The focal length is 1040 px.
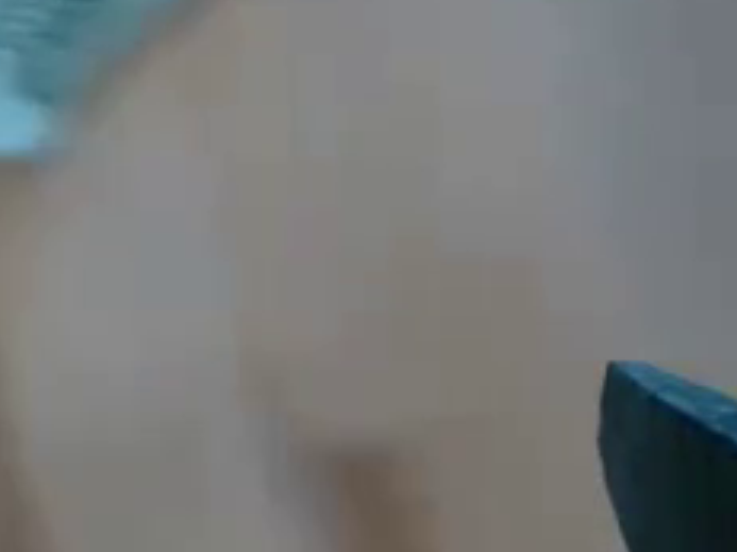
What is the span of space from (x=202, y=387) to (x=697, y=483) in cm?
8.3

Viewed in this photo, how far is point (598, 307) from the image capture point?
0.154 meters

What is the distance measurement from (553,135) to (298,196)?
0.126ft

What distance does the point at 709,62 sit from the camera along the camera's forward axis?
155mm

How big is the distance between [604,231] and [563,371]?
2.1cm

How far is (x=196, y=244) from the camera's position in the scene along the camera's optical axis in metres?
0.161

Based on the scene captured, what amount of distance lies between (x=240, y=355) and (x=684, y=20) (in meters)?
0.081

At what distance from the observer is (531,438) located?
0.506 ft

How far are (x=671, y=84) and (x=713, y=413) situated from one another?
0.071 m

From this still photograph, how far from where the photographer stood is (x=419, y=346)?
0.156 metres

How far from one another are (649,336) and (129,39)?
91 millimetres

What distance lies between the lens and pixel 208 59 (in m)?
0.163

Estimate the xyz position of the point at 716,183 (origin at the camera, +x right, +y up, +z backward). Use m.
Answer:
(0.048, 0.013, -0.154)

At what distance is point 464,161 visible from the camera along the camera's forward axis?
0.517 feet

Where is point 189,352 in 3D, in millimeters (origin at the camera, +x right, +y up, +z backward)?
(-28, -12, -160)

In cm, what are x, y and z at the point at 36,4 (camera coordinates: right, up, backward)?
(-5.5, 4.5, -16.4)

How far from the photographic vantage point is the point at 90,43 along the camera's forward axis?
6.44 inches

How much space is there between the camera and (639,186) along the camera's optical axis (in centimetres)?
15.5
